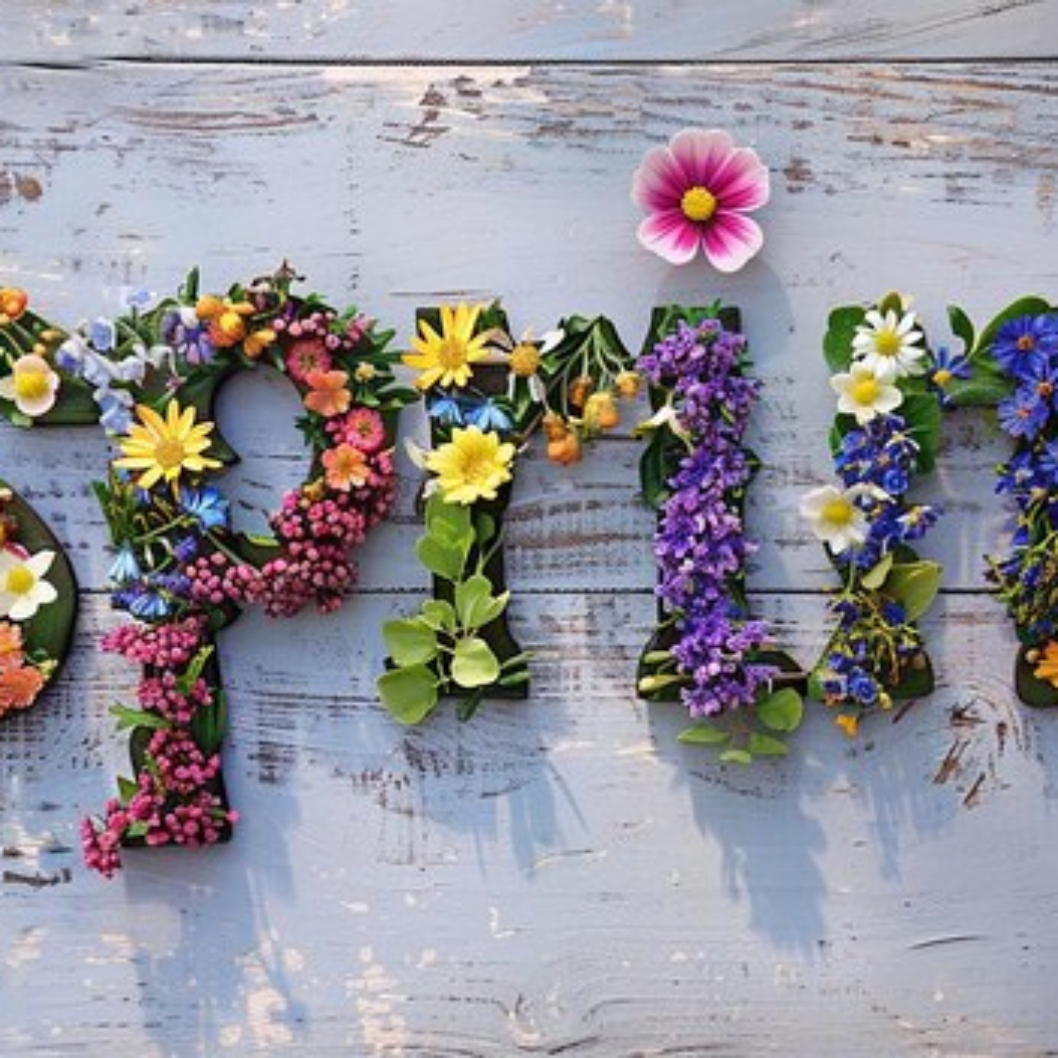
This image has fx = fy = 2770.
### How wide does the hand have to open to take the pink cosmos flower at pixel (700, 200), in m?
About 0.07 metres across.

